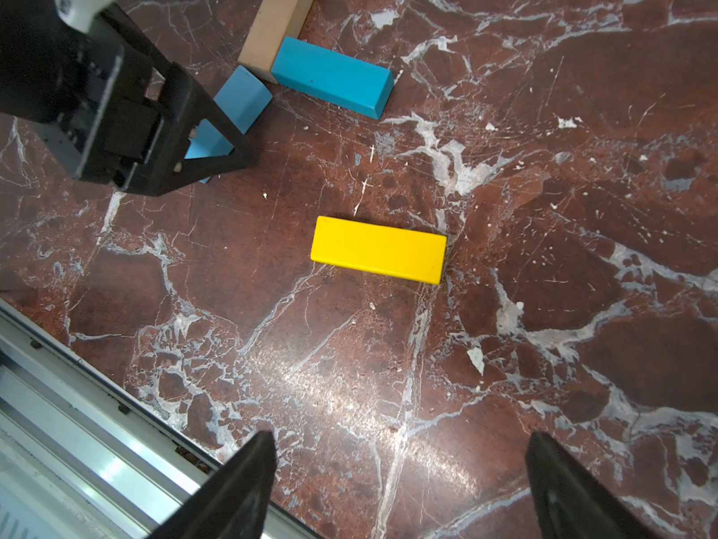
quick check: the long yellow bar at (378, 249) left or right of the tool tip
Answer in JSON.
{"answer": "left"}

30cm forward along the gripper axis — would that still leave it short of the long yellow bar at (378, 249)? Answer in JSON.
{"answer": false}

